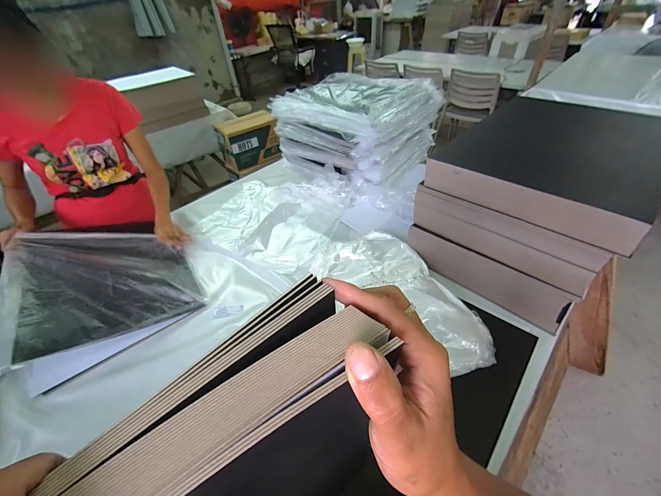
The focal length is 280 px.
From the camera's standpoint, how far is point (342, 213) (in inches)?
41.07

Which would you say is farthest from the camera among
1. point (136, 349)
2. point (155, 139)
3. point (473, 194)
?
point (155, 139)

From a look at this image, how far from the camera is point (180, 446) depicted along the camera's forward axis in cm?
11.7

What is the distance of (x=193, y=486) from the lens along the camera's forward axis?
0.354 ft

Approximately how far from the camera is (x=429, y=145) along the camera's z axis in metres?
1.248

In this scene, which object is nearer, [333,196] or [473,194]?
[473,194]

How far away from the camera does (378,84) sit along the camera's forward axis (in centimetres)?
118.8

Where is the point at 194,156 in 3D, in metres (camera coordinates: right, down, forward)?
(-1.085, -0.729, 2.259)

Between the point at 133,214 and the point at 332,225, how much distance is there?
743 millimetres

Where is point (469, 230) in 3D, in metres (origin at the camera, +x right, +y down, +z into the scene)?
(0.325, -0.040, 0.660)

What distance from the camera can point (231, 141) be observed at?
6.751 feet

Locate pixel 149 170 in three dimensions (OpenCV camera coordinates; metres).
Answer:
(-0.657, -0.281, 1.030)

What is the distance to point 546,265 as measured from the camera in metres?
0.571

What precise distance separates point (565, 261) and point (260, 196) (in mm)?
987

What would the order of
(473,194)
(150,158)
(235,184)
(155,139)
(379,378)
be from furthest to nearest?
(155,139) → (235,184) → (150,158) → (473,194) → (379,378)

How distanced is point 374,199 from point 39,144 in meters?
1.036

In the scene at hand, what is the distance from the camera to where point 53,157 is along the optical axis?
0.845 meters

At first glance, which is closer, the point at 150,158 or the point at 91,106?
the point at 91,106

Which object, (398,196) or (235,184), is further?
(235,184)

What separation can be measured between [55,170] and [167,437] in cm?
111.0

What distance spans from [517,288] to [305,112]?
922mm

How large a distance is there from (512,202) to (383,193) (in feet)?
1.710

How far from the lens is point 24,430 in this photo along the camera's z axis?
22.86 inches
